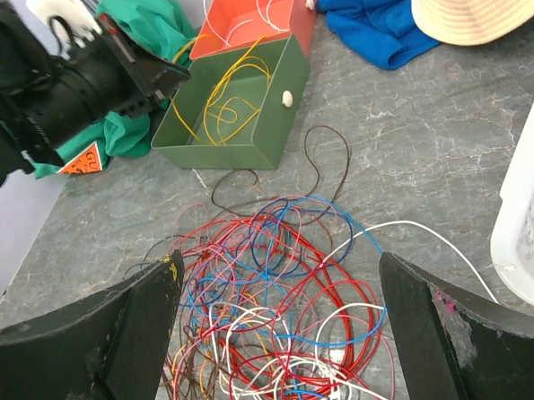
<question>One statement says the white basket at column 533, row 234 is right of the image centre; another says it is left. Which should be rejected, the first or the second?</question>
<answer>the second</answer>
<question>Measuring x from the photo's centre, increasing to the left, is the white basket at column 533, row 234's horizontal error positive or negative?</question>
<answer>negative</answer>
